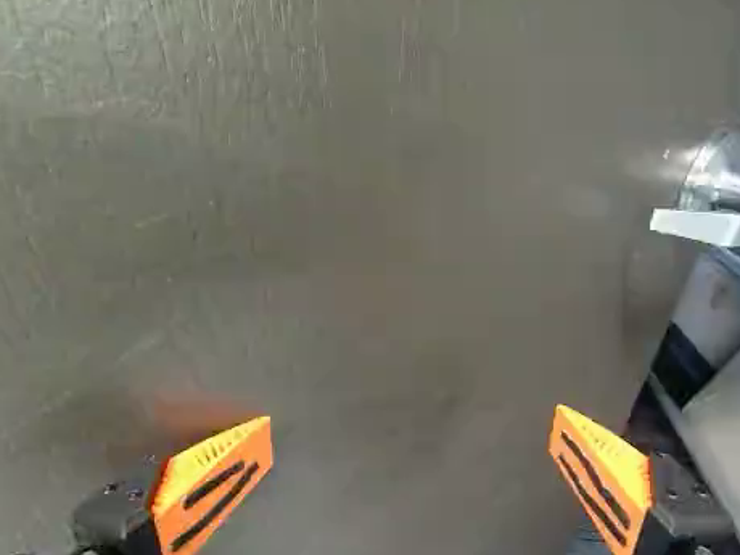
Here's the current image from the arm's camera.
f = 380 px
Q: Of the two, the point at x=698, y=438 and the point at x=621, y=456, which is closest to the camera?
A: The point at x=621, y=456.
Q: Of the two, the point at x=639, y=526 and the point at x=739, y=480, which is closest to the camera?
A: The point at x=639, y=526.
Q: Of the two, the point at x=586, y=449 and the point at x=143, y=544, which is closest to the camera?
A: The point at x=143, y=544.
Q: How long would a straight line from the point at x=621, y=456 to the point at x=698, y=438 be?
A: 1424 millimeters.
